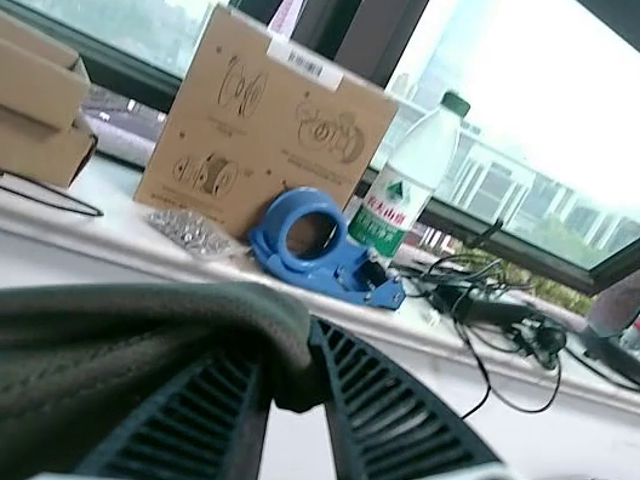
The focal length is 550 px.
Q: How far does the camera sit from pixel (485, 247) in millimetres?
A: 865
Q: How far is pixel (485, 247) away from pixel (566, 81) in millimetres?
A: 272
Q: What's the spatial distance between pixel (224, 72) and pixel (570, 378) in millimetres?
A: 539
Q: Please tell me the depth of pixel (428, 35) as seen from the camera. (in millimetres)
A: 737
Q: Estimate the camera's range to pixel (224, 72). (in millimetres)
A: 524
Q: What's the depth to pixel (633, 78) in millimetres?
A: 835
